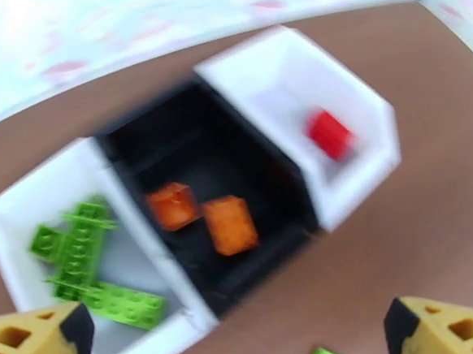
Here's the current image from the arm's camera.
1. Give the distance from the end effector fingertips to the black bin at (142, 139).
A) 0.243m
B) 0.130m
C) 0.070m
A
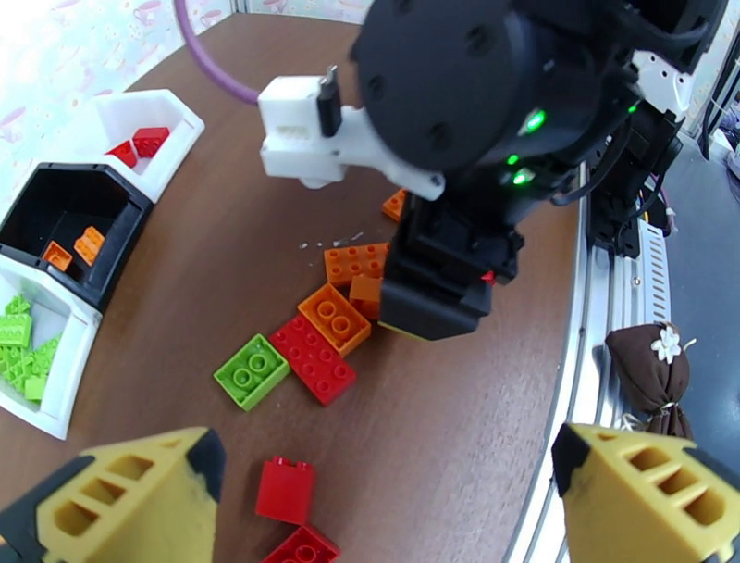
2. Give the distance from the end effector fingertips to the brown pouch at (653, 370).
A) 0.399m
B) 0.273m
C) 0.582m
D) 0.187m
B
